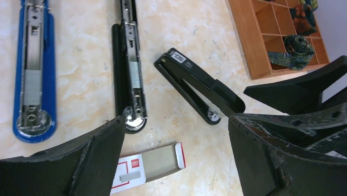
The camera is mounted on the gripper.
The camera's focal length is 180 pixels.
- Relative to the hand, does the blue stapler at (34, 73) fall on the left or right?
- left
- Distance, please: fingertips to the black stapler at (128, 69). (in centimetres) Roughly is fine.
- approximately 11 centimetres
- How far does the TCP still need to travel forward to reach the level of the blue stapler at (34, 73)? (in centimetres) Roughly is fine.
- approximately 5 centimetres
